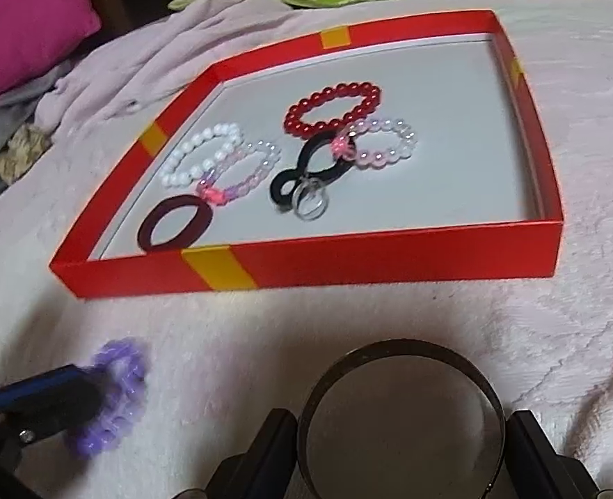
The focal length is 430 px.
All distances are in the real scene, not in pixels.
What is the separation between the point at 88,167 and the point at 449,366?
1.330 ft

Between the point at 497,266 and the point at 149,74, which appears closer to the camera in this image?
the point at 497,266

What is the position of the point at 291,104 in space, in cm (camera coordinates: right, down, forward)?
(-1.4, -10.7, 30.6)

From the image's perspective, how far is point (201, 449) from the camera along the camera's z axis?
5.74 inches

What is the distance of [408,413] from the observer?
118 millimetres

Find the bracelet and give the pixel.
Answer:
(117, 399)

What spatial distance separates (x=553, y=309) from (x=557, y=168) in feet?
0.296

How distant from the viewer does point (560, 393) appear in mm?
114

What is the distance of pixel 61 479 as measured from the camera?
16.1 centimetres

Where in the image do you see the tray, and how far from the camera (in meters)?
[389,260], 0.156 meters

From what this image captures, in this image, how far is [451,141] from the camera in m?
0.216

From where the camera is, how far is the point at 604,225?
0.155 meters

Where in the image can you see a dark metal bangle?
[399,364]

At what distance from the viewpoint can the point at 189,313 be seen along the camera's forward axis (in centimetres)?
19.6

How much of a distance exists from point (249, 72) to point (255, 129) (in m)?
0.128

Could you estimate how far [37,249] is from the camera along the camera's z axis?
1.077 feet

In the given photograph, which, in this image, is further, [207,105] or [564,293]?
[207,105]

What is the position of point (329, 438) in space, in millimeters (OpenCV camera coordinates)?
(5, 56, 119)

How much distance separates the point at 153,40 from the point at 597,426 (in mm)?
661

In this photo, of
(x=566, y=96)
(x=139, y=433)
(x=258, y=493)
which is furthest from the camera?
(x=566, y=96)
